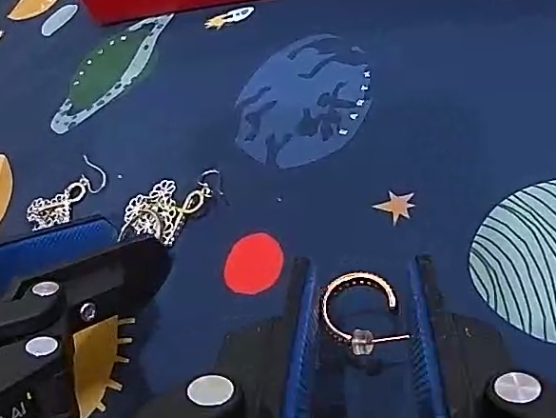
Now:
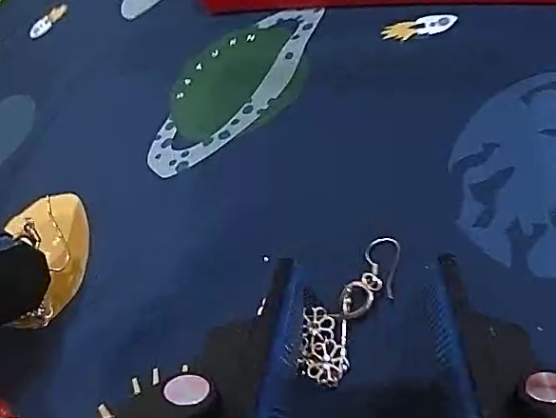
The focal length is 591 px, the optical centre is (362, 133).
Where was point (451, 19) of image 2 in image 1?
[250, 9]
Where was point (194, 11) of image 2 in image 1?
[90, 25]
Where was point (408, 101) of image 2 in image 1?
[215, 67]
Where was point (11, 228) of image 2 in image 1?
out of view
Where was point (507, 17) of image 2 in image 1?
[289, 3]
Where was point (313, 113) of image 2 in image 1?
[156, 83]
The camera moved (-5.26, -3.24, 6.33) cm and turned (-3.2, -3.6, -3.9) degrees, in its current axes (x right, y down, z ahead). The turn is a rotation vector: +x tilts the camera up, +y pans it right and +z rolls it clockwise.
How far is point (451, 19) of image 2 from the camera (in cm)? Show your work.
Match in image 1: (250, 9)
Lens distortion: small
Corrected for the turn = (250, 9) rotated by (3.2, 3.6, 3.9) degrees = (297, -31)
Parallax in x = 297 − 451 = -154 px
Pixels from centre = 297 − 362 = -65 px
Depth = (focal length × move right − pixels from centre × move ahead) ÷ parallax = (591 × (-5.26) − (-65) × 6.33) ÷ (-154) = (-3108.66 − (-411.45)) ÷ (-154) = -2697.21 ÷ (-154) = 17.5 cm
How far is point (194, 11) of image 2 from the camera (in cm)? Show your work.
Match in image 1: (90, 25)
Lens distortion: too large to triangulate
Depth ≈ 21.1 cm
